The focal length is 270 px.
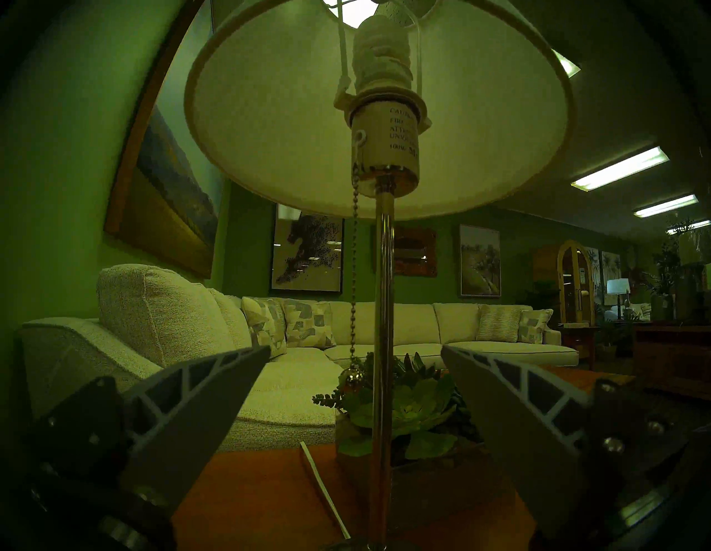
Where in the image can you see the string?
(355, 277)

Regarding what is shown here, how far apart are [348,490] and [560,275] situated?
4431 millimetres

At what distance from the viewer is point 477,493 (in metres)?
0.28

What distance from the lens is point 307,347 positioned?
2.28 m

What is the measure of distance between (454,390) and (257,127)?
354mm

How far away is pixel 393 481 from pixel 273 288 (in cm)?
262.8

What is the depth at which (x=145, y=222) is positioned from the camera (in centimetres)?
88.6

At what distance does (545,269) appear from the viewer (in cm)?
378.2

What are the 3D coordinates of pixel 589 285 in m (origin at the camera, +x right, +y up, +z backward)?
(3.670, -0.176, -3.734)

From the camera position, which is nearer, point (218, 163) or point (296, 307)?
point (218, 163)

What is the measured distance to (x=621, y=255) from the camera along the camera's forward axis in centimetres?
492.7

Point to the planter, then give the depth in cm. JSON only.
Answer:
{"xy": [403, 411], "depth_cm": 32.3}

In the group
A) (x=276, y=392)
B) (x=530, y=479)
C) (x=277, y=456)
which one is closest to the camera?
(x=530, y=479)

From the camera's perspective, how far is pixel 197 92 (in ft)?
0.41

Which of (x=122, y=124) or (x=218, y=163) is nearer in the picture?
(x=218, y=163)

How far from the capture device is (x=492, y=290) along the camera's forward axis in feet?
12.04

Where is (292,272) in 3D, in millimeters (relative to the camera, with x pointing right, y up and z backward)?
(-649, 19, -2812)

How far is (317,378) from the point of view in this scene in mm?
1349

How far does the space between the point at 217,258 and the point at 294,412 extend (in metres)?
2.17
